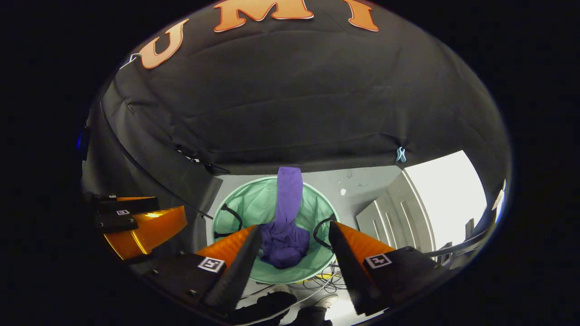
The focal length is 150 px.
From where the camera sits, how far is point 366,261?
69 millimetres

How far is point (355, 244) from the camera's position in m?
0.098

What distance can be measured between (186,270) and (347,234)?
0.128 m

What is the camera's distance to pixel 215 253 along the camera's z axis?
8.9 cm

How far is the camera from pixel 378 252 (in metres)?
0.079

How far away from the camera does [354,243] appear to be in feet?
0.326

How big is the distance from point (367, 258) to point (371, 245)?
0.025m

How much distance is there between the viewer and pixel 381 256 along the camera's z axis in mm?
68

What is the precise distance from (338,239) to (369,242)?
3.0cm

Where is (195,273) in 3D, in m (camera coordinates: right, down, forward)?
(-0.050, 0.060, 0.053)

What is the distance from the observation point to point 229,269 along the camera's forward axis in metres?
0.072

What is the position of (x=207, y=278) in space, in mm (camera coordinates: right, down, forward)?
(-41, 61, 52)

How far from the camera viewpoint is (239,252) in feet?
0.313

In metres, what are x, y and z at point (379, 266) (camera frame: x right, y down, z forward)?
(0.055, 0.059, 0.059)
